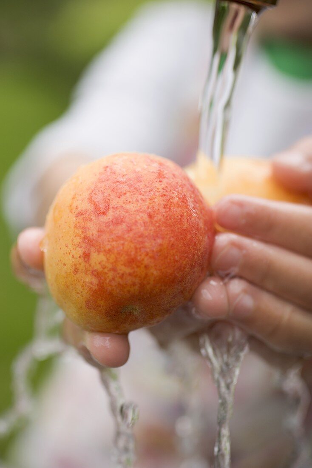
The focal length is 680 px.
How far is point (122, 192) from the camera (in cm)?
21.6
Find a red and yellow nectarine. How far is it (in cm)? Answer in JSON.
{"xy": [126, 242], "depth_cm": 21.2}
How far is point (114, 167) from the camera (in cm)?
22.3
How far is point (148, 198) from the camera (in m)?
0.216
